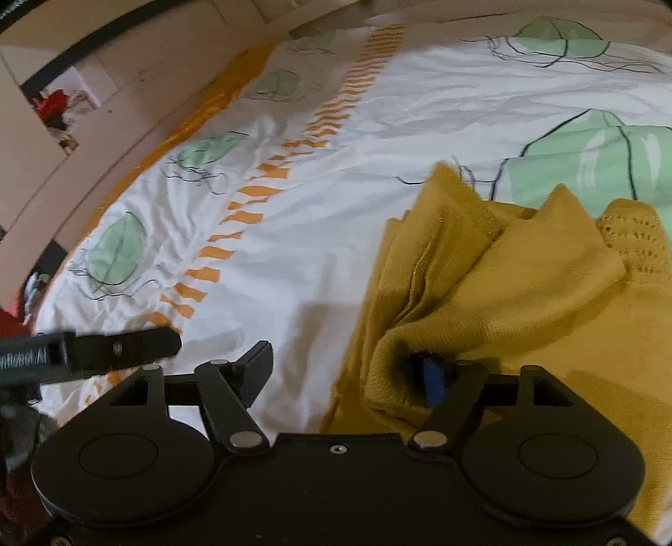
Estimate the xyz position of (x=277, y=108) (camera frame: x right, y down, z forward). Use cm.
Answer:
(-12.2, -32.3, 55.2)

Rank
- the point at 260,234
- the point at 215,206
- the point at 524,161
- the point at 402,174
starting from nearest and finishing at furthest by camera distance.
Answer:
the point at 524,161, the point at 402,174, the point at 260,234, the point at 215,206

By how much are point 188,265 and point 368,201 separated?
252mm

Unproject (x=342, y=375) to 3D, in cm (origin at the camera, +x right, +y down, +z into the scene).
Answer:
(0.2, 6.2, 18.2)

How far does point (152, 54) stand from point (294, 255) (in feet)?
2.764

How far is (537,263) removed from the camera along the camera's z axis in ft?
0.459

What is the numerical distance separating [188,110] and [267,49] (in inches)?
12.36

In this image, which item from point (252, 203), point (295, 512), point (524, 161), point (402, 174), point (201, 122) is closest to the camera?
point (295, 512)

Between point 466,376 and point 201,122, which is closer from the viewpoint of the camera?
point 466,376

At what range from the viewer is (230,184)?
44.7 centimetres

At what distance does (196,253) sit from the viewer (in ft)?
1.275

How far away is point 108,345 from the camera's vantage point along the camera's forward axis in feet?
0.342

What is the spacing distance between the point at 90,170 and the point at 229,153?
16.14 inches

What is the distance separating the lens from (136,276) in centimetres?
38.9

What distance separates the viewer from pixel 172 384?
0.081m

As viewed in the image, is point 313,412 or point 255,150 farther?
point 255,150

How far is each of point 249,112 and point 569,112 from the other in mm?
557

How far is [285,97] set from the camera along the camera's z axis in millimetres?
577

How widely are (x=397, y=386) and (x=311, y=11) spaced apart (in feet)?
3.608

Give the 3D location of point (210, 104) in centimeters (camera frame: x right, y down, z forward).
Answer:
(-33.4, -43.6, 68.1)

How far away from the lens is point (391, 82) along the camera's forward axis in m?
0.475

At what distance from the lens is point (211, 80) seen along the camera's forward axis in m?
0.753

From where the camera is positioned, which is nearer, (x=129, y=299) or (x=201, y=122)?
(x=129, y=299)
